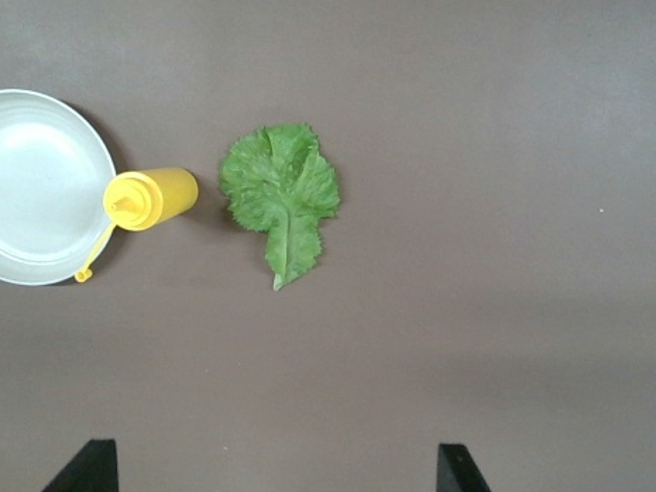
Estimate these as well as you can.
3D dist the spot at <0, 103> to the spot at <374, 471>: 562 millimeters
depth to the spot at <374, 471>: 624 millimeters
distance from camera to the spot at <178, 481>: 629 millimeters
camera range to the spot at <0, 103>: 541 millimeters
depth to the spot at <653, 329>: 592 millimeters
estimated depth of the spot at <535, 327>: 593 millimeters
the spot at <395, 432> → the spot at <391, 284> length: 173 millimeters
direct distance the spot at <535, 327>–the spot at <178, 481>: 443 millimeters
